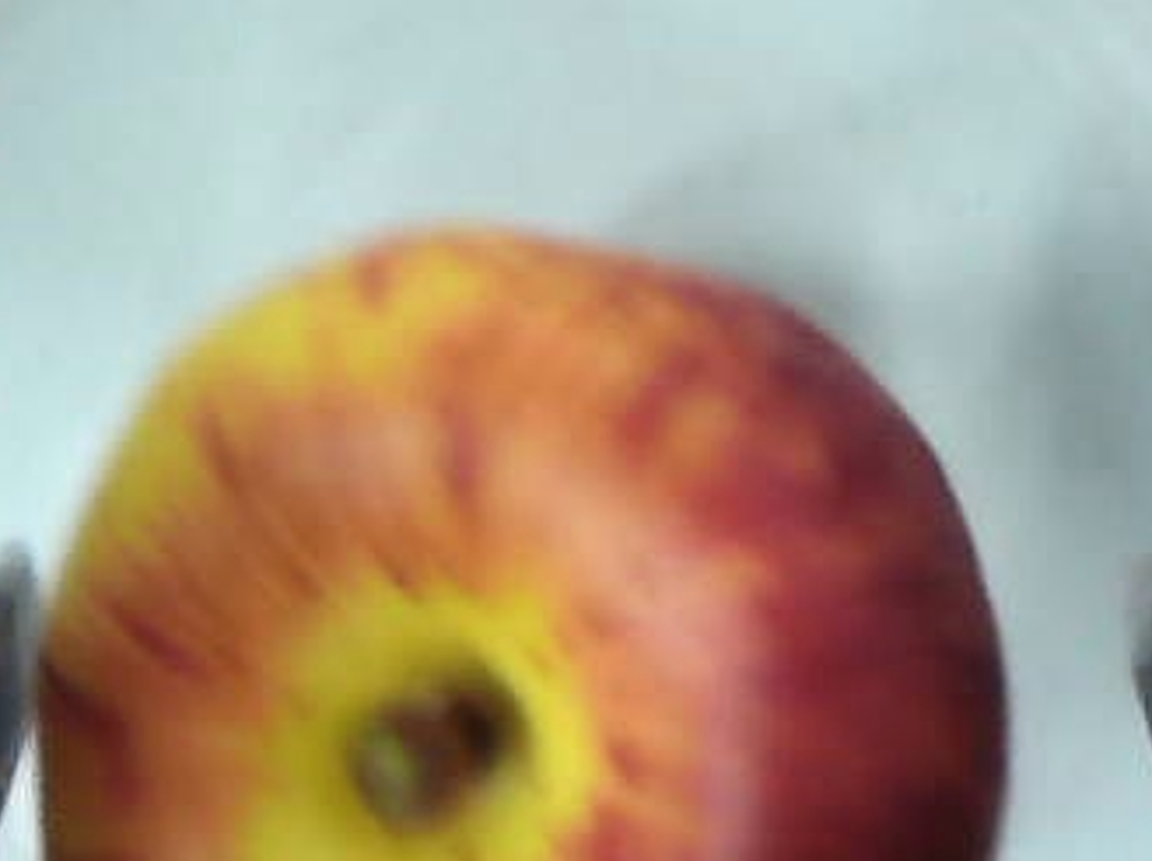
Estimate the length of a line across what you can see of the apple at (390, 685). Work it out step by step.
Actual size ≈ 6.1 cm
Edges: (47, 685), (1003, 685)
Size in pixels = 1003 − 47 = 956 px
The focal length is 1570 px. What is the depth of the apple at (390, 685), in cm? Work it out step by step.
Distance = focal length × actual size / size in pixels = 1570 × 6.1 / 956 = 10.0 cm
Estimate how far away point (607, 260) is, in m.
0.106
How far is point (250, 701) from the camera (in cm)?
9.7
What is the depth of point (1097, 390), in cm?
15.9
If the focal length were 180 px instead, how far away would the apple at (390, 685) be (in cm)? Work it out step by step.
Distance = focal length × actual size / size in pixels = 180 × 6.1 / 956 = 1.1 cm
